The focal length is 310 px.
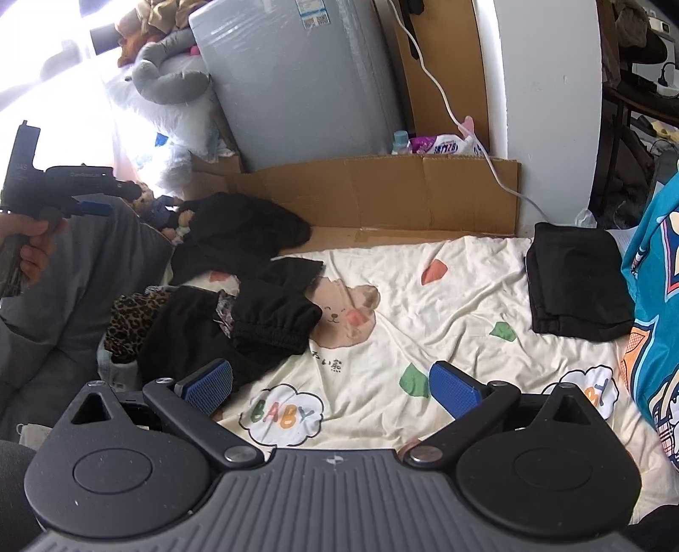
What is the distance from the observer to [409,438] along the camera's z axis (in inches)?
18.29

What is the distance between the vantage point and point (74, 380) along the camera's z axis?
0.578 meters

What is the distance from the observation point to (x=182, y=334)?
63.7cm

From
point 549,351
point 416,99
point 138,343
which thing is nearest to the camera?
point 549,351

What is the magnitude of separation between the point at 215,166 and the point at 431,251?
70.3cm

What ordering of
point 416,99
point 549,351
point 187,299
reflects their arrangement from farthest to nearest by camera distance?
1. point 416,99
2. point 187,299
3. point 549,351

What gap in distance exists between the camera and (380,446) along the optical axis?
0.471 metres

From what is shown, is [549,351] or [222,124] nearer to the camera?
[549,351]

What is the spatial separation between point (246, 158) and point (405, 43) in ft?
1.989

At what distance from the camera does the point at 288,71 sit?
664mm

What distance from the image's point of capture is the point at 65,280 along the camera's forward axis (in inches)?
23.92

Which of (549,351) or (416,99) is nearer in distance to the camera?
(549,351)

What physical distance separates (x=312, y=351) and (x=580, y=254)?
2.060 feet

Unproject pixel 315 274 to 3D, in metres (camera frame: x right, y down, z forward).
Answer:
(-0.048, -0.031, 0.769)

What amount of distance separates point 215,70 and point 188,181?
394 millimetres

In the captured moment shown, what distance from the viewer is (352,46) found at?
59.5 centimetres

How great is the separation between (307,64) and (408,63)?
327mm

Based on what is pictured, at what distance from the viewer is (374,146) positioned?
0.786 metres

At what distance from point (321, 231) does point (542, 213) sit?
0.643 metres

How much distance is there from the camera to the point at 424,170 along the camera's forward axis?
0.702 meters

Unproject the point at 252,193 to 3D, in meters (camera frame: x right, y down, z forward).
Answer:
(-0.269, -0.304, 0.967)

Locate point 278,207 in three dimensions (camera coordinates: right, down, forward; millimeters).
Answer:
(-182, -254, 973)

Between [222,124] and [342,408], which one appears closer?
[342,408]
